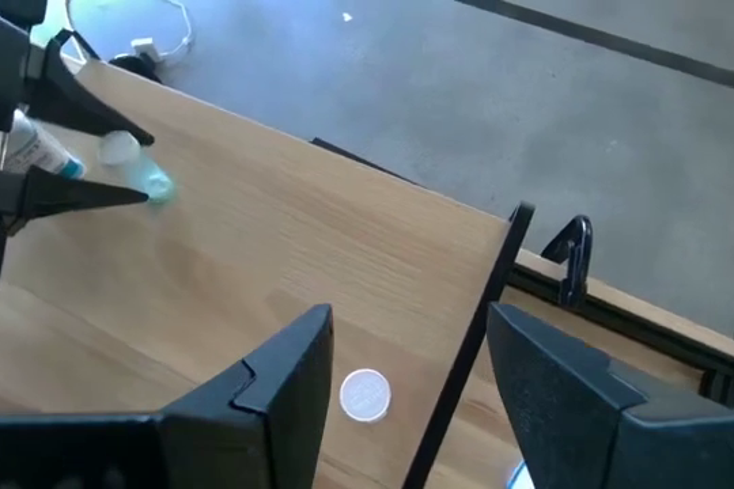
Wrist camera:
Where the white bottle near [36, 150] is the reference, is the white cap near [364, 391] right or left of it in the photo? right
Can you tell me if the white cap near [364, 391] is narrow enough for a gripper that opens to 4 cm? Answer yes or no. yes
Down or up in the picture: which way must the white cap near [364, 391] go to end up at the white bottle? up
